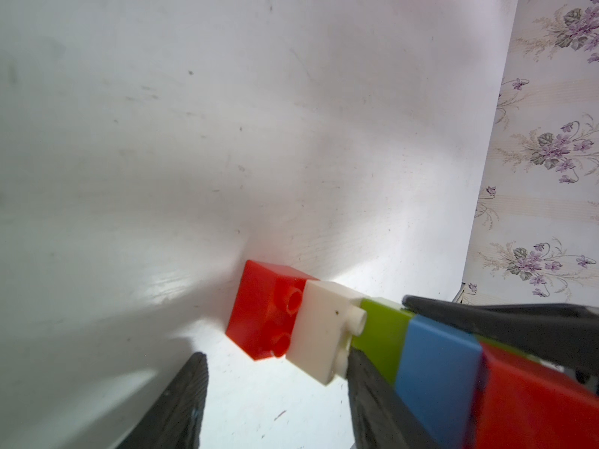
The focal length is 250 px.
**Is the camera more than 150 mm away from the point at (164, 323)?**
No.

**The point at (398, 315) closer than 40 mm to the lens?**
No.

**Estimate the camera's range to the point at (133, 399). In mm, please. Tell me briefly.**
75 mm.

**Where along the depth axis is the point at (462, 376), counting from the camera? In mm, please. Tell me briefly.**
It's about 84 mm away.

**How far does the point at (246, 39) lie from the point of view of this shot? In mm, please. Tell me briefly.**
Roughly 83 mm from the viewpoint.

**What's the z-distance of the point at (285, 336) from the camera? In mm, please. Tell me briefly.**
It's 103 mm away.

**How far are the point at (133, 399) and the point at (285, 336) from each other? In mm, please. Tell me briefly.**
Around 55 mm.

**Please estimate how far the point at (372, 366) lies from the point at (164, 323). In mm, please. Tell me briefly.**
Somewhere around 68 mm.

